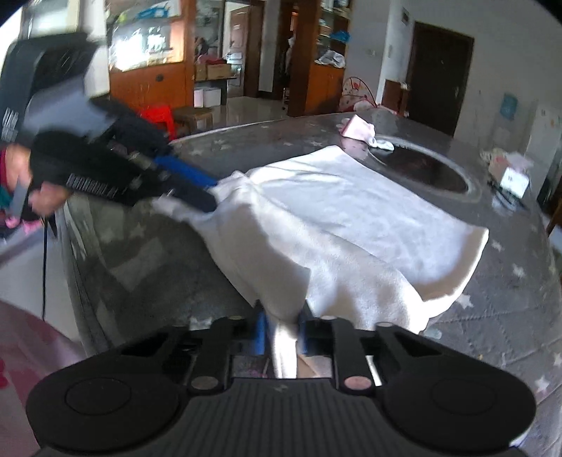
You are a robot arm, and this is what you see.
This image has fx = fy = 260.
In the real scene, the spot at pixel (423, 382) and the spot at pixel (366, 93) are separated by 403.8 centimetres, point to point.
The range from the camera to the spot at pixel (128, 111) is 18.6 centimetres.
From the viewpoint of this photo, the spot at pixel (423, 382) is 5.0 centimetres away.
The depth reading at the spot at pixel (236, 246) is 17.3 centimetres.
